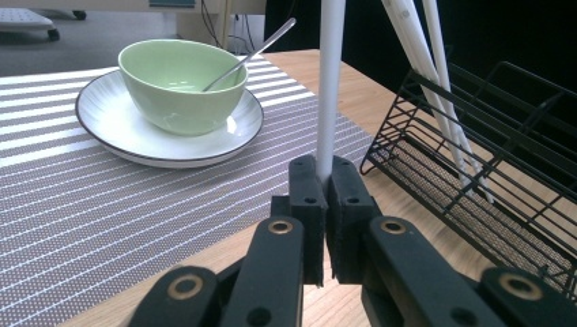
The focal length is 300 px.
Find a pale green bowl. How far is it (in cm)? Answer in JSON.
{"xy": [169, 67], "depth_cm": 33.0}
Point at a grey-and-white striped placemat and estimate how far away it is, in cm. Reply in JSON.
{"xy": [106, 217], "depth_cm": 22.8}
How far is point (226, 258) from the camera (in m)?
0.226
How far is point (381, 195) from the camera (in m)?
0.323
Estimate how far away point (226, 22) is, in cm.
153.2
